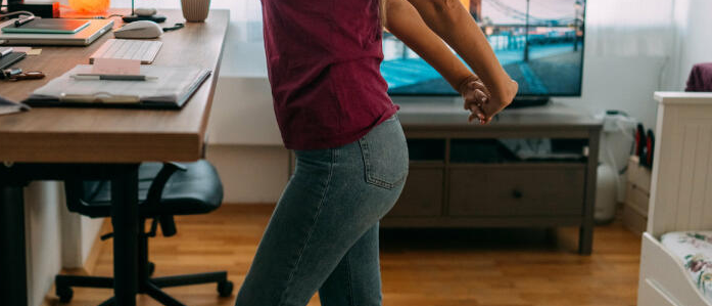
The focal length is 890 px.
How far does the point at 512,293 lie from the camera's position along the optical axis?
2992mm

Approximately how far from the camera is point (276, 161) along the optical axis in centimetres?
371

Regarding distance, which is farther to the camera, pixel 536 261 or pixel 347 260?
pixel 536 261

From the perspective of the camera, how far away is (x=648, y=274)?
2399 millimetres

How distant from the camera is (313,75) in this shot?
1283mm

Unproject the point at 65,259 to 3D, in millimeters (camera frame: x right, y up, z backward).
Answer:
(-964, -355, -2898)

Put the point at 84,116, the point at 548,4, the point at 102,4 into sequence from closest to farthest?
the point at 84,116 → the point at 102,4 → the point at 548,4

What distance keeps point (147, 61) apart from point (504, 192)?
6.99 feet

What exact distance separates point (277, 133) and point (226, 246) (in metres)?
0.56

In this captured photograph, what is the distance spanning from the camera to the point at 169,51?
1.59m

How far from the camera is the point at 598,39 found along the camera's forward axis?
3681mm

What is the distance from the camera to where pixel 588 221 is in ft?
11.1

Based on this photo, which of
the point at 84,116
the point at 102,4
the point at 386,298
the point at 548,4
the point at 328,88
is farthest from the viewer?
the point at 548,4

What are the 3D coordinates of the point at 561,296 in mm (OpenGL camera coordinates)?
(656, -459, -2981)

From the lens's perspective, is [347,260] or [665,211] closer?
[347,260]

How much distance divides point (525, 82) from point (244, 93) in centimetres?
108

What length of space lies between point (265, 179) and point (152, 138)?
282 cm

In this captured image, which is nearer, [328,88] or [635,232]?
[328,88]

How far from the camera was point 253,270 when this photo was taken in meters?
1.39

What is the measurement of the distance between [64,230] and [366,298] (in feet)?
5.48

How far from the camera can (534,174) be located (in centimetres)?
332

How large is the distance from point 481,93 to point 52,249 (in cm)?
170

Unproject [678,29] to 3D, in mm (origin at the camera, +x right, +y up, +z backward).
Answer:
(1305, 506, -3768)
